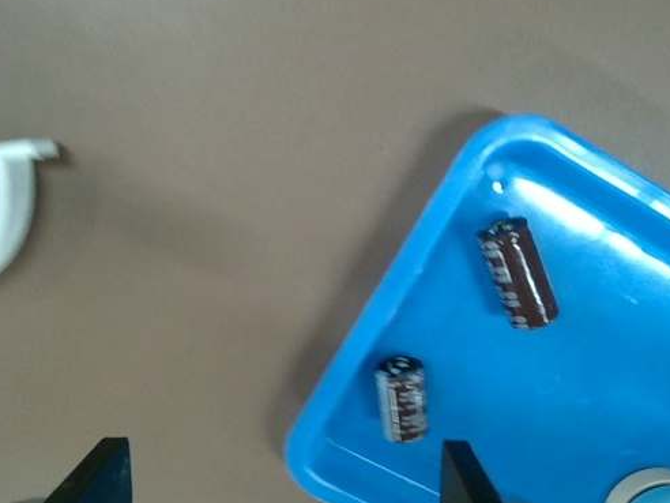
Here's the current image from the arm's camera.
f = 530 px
**i wonder if the dark brown capacitor at (507, 241) is wider than 1 centimetre**
Yes.

**If you measured the dark brown capacitor at (507, 241) with a tape, what would you get along its longest side (centimeters)?**
Around 6.5 centimetres.

**Which one is more in the foreground, the tray or the white curved clip?**
The white curved clip.

